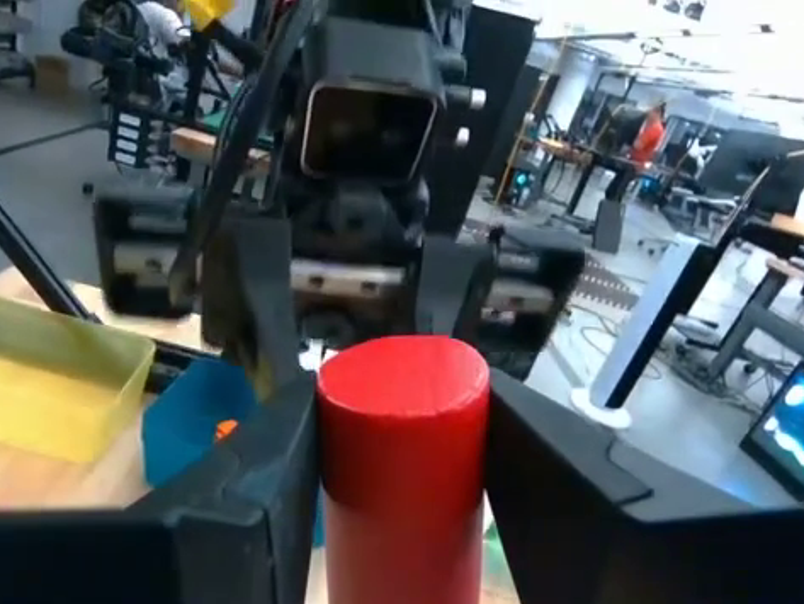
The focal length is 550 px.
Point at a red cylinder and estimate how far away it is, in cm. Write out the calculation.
Position in the image: (402, 387)
Endpoints: (323, 472), (481, 472)
Size in the image = 481 - 323 = 158 px
Actual size ≈ 2.6 cm
Distance = focal length * actual size / size in the image = 550 * 2.6 / 158 = 9.1 cm
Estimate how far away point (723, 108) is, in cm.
457.4
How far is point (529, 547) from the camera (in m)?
0.079
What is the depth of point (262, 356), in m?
0.174
